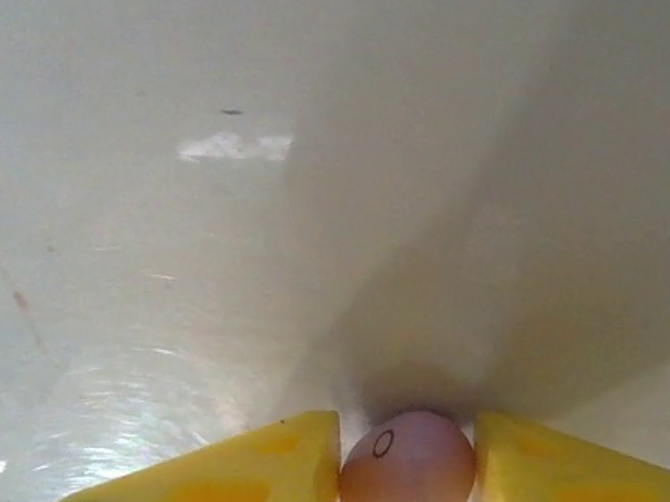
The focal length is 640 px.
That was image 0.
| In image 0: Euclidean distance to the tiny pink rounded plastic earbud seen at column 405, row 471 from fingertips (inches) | 0.3 |
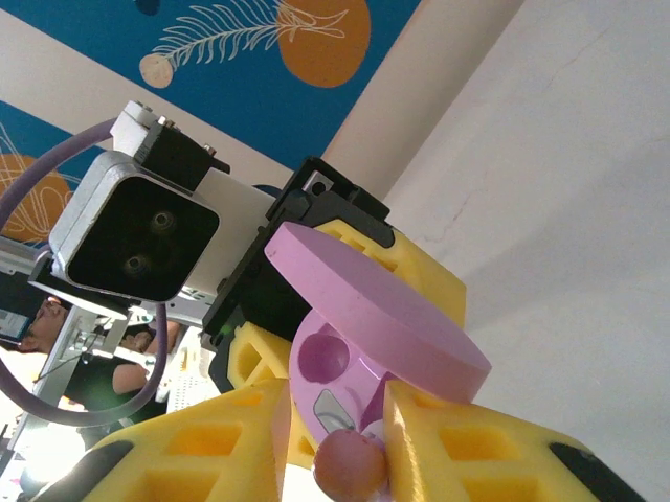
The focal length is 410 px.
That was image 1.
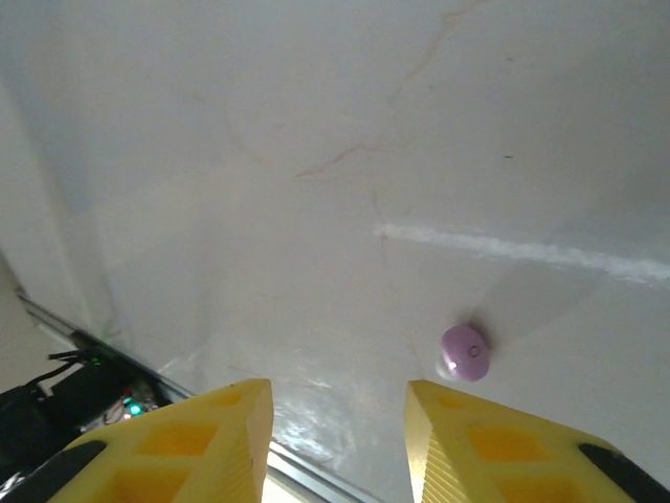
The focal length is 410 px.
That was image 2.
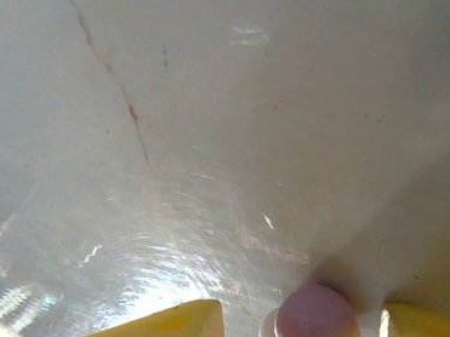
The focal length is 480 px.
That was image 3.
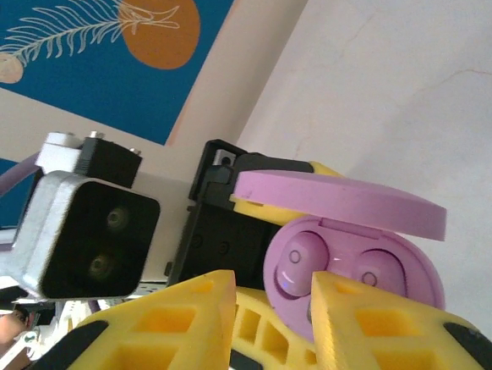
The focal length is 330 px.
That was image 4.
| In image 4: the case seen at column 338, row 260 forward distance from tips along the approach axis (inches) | 0.3 |
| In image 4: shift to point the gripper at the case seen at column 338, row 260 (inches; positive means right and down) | (0.8, -0.1) |
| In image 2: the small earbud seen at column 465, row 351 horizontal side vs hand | right |
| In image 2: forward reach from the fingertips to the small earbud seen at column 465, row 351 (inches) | 2.0 |
